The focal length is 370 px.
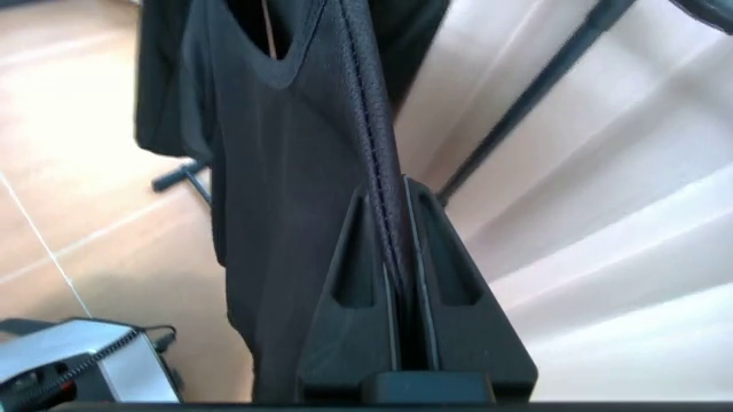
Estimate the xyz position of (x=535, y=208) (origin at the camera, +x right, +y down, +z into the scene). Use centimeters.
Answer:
(36.1, 1.0, 76.0)

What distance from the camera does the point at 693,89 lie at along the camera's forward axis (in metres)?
0.462

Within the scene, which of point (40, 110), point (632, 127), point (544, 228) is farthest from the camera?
point (40, 110)

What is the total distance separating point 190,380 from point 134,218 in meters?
0.535

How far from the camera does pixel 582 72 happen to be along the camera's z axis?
551 millimetres

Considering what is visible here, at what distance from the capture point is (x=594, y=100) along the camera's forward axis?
1.822 ft

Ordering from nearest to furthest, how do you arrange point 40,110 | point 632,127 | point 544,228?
point 632,127 → point 544,228 → point 40,110

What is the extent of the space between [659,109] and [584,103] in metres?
0.098

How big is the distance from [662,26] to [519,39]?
0.598 feet

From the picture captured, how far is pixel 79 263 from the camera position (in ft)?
3.472

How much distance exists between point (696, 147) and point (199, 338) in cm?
118.8

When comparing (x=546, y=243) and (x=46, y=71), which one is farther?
(x=46, y=71)

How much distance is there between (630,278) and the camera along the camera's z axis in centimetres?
70.5

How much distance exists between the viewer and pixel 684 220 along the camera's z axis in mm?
565

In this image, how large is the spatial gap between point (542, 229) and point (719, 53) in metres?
0.423

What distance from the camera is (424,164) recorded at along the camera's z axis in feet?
3.029

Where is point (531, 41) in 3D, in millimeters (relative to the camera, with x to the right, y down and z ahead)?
(268, -256, 573)

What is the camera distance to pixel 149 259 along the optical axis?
1.120 metres

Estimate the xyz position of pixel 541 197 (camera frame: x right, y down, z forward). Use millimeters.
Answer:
(360, -14, 733)

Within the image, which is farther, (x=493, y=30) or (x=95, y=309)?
(x=95, y=309)

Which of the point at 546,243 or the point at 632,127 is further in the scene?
the point at 546,243

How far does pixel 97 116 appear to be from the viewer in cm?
128.5

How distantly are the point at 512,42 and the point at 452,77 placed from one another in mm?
126
